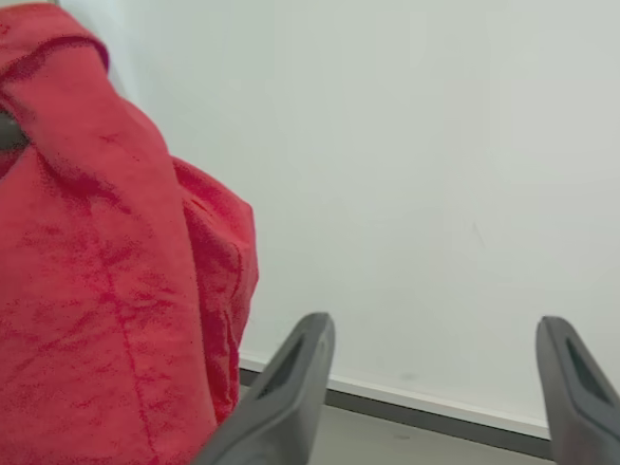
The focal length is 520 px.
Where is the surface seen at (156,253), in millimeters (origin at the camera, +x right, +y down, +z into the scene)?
(-47, 7, 180)

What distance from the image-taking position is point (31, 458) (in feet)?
0.544

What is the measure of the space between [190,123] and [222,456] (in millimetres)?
949

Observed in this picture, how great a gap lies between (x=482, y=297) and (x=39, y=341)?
2.138ft

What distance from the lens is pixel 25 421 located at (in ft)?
0.547

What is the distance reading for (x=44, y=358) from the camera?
0.556ft

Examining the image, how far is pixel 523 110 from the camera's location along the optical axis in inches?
24.63

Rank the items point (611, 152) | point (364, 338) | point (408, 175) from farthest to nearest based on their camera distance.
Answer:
point (364, 338), point (408, 175), point (611, 152)

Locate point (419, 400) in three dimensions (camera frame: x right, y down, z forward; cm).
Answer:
(17.9, 28.4, 84.2)

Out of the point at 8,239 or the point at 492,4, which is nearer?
the point at 8,239

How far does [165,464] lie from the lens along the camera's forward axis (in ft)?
0.552

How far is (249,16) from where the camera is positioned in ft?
2.773

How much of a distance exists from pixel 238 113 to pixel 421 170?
1.097 feet

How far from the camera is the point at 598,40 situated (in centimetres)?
55.4

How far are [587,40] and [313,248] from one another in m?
0.523

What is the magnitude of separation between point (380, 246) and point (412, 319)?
5.10 inches

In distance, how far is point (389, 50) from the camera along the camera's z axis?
72.0cm

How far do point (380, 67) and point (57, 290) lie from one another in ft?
2.080

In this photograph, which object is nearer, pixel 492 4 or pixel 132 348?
pixel 132 348

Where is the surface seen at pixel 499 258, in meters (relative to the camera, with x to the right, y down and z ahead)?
(0.262, 0.033, 0.696)

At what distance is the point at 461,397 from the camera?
31.66 inches

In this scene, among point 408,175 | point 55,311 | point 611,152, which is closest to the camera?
point 55,311

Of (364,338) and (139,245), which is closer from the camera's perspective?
(139,245)
